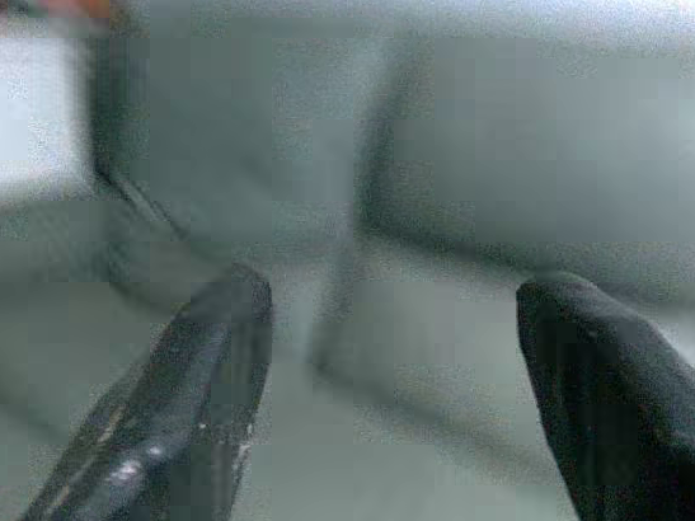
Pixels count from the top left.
In camera coordinates, the spot at pixel (432, 122) has a depth of 79.3 cm.
Measured from the camera, the farther of the spot at pixel (8, 235) and the spot at pixel (426, 259) is the spot at pixel (8, 235).
The distance from the camera to the spot at pixel (344, 287) is 87.3 cm.
Measured in 3D, the distance from the spot at pixel (426, 259) to the spot at pixel (8, 235) is 78.0 cm.
Of the two, the spot at pixel (267, 300) and the spot at pixel (186, 206), the farther is the spot at pixel (186, 206).
The camera depth at the spot at pixel (289, 211) is 85.4 cm.
